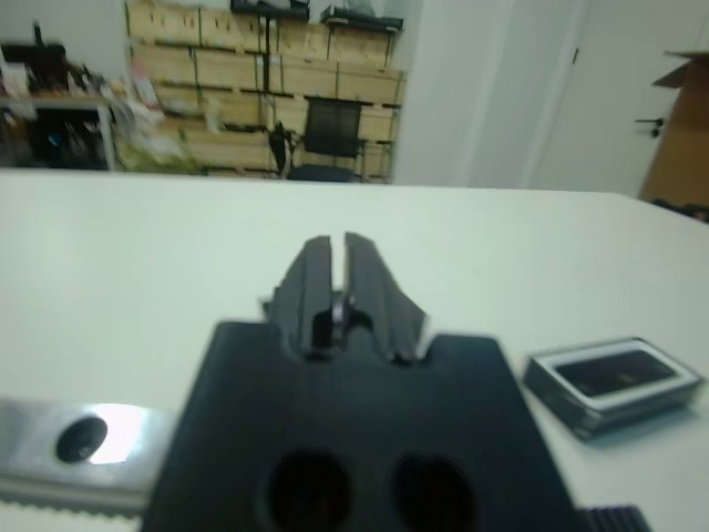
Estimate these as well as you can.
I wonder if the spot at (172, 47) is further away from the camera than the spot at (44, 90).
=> Yes.
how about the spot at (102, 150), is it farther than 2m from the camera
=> Yes.
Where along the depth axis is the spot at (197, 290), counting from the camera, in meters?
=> About 0.27m.
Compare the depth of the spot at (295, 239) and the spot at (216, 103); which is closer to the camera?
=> The spot at (295, 239).
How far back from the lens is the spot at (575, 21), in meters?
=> About 2.18m.
